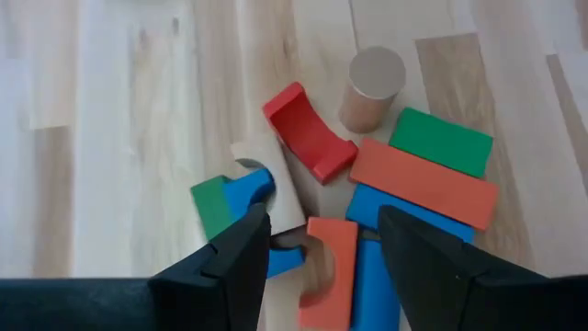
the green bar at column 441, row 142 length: 6 cm
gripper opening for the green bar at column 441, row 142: 3 cm
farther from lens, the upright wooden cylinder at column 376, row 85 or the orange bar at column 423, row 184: the orange bar
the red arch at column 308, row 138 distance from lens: 20 cm
